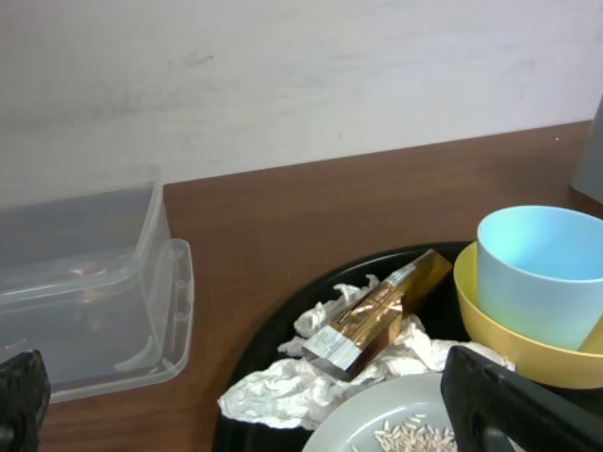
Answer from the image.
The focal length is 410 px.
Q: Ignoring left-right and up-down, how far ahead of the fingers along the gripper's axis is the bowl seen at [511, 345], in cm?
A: To be level with the bowl seen at [511, 345], the gripper must still advance 11.8 centimeters.
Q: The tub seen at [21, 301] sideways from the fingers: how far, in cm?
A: The horizontal offset in the image from the tool tip to the tub seen at [21, 301] is 13.9 centimeters to the left.
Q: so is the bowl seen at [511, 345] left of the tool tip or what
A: nope
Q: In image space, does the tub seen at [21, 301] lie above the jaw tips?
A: Yep.
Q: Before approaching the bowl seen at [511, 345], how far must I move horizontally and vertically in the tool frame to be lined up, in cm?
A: In the tool frame, pointing the fingers straight at the bowl seen at [511, 345] calls for a shift of 16.0 centimeters to the right and 10.1 centimeters down.
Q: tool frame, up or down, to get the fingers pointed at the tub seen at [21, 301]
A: In the gripper frame, pointing straight at the tub seen at [21, 301] requires the gripper to move down.
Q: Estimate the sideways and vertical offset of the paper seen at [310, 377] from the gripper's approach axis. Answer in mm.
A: The sideways and vertical offset from the gripper's axis to the paper seen at [310, 377] is 40 millimeters to the right and 131 millimeters down.
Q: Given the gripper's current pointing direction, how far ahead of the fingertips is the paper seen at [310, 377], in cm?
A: The forward distance from the fingertips along the tool axis to the paper seen at [310, 377] is 12.3 centimeters.
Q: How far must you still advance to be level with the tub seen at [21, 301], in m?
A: Projected onto the approach axis, the distance from the fingertips to the tub seen at [21, 301] comes to 0.131 meters.
